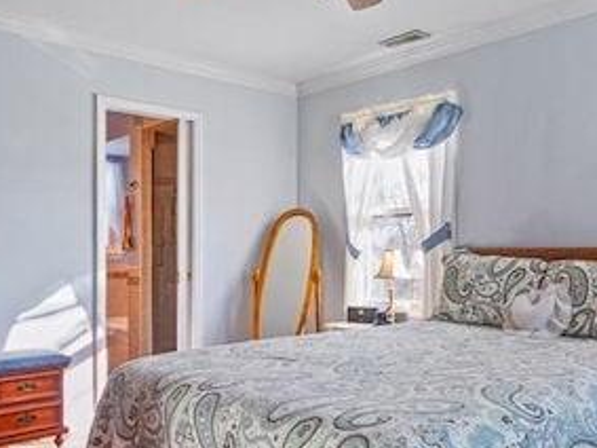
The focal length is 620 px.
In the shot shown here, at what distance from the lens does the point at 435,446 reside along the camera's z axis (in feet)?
4.58

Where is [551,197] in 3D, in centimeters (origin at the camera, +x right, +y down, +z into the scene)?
(151, -16, 351)

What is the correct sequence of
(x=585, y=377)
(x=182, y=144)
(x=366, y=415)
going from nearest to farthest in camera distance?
(x=366, y=415) → (x=585, y=377) → (x=182, y=144)

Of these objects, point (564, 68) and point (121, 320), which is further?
point (121, 320)

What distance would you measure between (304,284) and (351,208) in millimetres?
907

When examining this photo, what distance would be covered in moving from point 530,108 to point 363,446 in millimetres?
2820

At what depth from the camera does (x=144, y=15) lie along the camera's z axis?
4.05 metres

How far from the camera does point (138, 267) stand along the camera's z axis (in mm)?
6049

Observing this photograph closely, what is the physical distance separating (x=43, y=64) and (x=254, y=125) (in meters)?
1.56

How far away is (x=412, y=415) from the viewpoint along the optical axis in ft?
5.08

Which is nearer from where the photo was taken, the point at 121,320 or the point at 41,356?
the point at 41,356

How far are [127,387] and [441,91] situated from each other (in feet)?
9.38

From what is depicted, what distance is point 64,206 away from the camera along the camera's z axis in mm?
4371

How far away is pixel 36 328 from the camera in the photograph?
4.26 m

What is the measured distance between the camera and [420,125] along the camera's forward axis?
4.24 m

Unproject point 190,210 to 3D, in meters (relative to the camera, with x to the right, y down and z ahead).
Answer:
(-0.77, -0.09, 4.97)

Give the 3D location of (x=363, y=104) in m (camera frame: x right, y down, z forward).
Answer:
(0.53, -0.91, 4.84)

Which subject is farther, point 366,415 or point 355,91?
point 355,91

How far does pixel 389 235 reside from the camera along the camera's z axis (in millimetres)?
4606

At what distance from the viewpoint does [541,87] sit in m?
3.59

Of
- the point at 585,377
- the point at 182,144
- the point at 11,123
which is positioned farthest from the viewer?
the point at 182,144

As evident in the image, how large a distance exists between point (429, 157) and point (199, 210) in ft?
5.90

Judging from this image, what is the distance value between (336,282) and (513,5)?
250 cm
